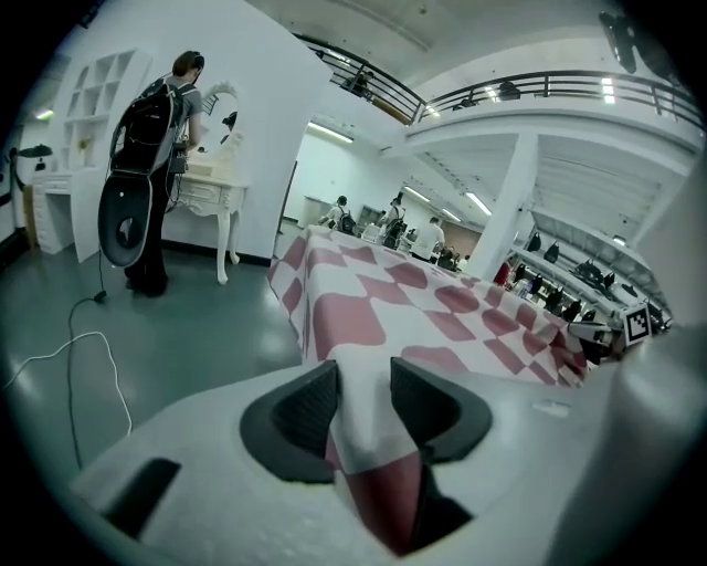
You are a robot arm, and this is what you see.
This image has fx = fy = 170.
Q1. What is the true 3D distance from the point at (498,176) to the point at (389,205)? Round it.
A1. Approximately 2.8 meters

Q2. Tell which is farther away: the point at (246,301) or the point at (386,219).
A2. The point at (386,219)

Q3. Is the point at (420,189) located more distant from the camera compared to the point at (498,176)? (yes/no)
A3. Yes

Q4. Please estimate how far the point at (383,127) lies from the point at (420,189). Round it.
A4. Approximately 2.8 meters

